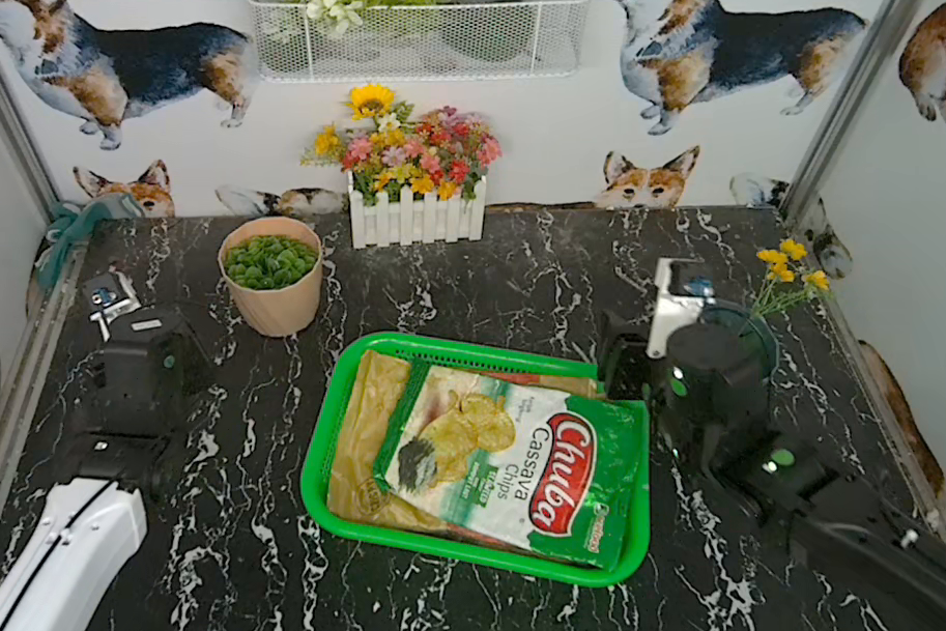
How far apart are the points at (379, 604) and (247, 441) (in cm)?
26.6
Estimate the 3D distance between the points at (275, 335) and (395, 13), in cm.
46.5
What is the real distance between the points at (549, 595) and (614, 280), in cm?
48.7
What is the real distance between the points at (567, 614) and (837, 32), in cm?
83.5
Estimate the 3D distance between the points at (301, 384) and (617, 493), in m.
0.433
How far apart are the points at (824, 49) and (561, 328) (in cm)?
52.5
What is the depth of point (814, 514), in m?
0.547
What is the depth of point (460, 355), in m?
0.965
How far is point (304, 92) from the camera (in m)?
1.107
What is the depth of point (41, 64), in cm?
105.9
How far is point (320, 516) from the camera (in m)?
0.821
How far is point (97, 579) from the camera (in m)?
0.523
